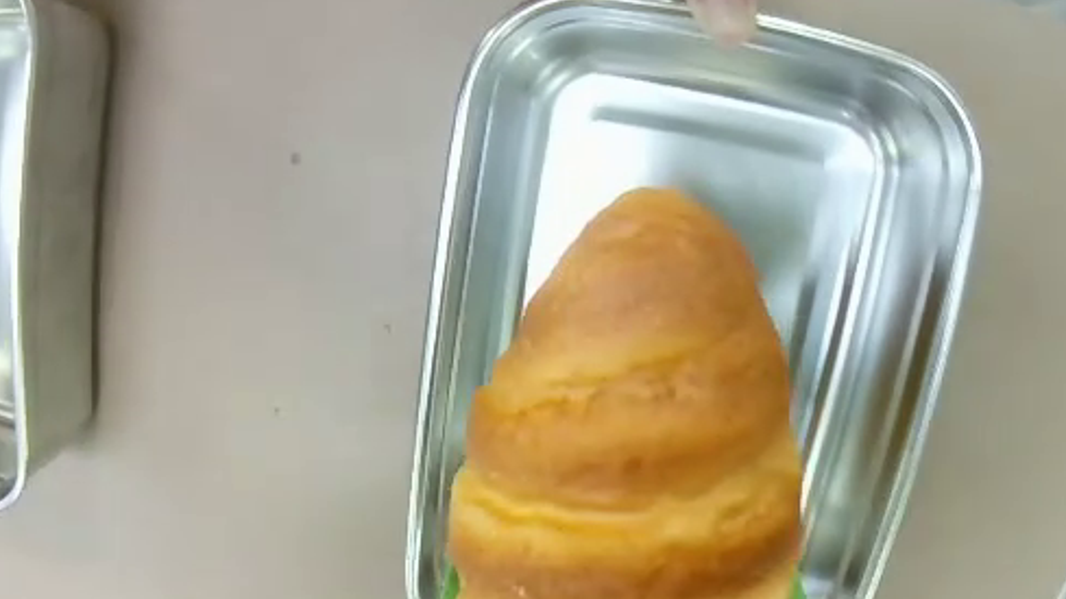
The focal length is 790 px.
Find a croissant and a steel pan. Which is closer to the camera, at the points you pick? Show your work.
Croissant: pixel (628, 515), depth ≈ 10.1 cm
Steel pan: pixel (454, 264), depth ≈ 19.0 cm
Depths: 10.1 < 19.0
Closer to the camera: croissant
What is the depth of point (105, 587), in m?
0.29
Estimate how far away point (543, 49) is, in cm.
19.0
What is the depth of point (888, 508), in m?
0.20
